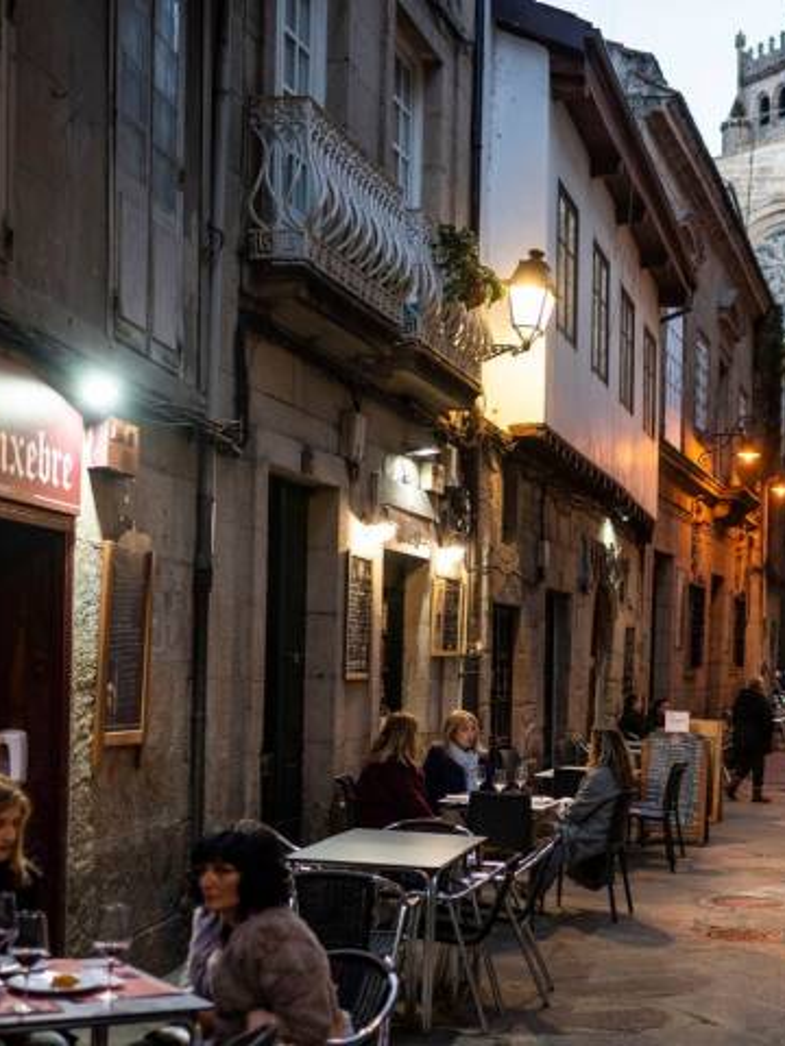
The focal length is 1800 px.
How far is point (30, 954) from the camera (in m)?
4.883
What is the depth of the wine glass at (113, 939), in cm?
488.7
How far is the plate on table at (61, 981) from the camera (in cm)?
475.4
